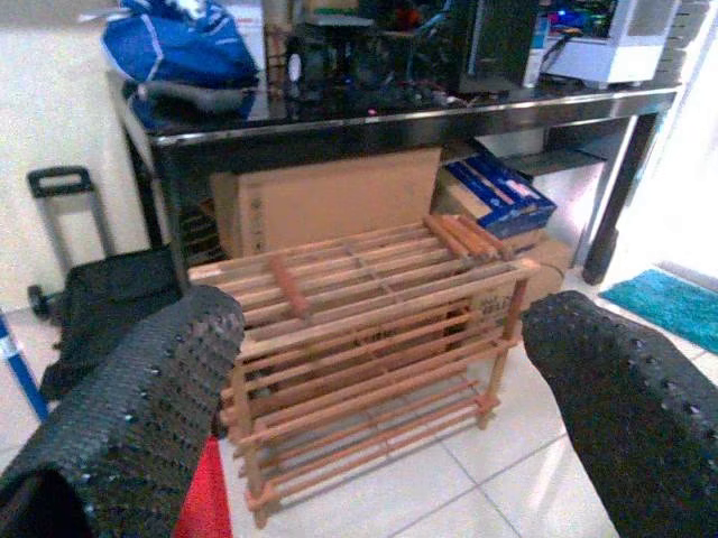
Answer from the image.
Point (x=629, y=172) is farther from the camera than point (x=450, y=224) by 44.1cm.
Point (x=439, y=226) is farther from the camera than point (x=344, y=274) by 11.7cm.
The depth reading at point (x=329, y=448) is 94.2cm.
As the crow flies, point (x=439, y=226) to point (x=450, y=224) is 2.3cm.
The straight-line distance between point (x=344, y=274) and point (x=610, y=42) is 81.9cm.
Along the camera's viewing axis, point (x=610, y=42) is 100.5cm out.
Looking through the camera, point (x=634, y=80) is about 107.5cm away.
